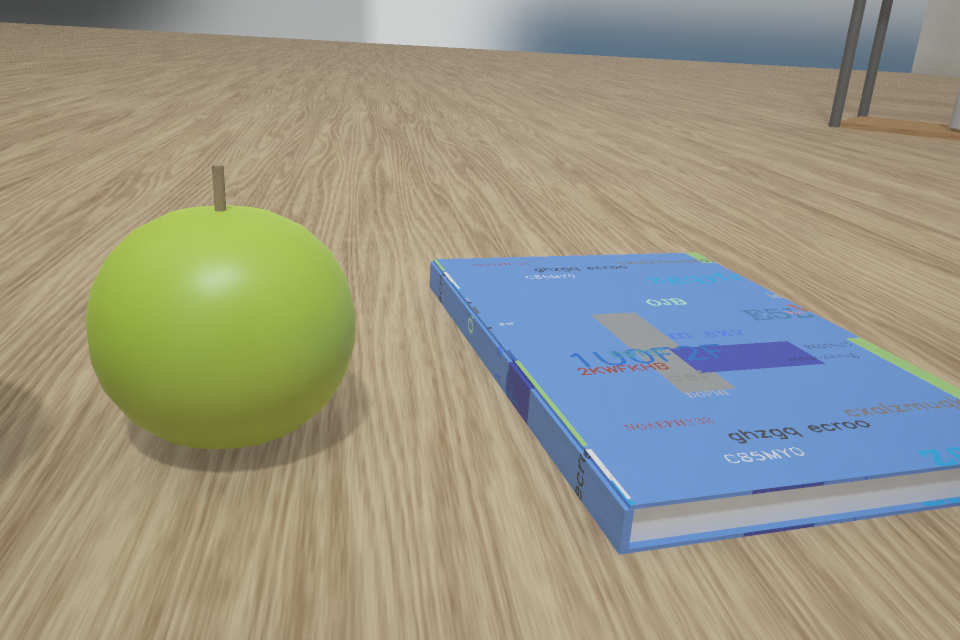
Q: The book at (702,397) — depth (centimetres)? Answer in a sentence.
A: In this image, the depth of the book at (702,397) is roughly 20.1 cm.
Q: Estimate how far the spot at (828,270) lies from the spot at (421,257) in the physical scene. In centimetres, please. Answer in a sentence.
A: The direct distance between the spot at (421,257) and the spot at (828,270) works out to 19.1 cm.
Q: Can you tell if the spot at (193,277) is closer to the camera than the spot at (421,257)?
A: Yes.
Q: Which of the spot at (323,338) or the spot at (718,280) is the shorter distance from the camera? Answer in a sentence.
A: When the spot at (323,338) and the spot at (718,280) are compared by distance to the camera, the closer is the spot at (323,338).
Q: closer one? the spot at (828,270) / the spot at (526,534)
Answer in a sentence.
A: When the spot at (828,270) and the spot at (526,534) are compared by distance to the camera, the closer is the spot at (526,534).
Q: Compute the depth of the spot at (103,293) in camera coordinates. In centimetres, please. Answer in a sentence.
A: In this image, the depth of the spot at (103,293) is roughly 16.4 cm.
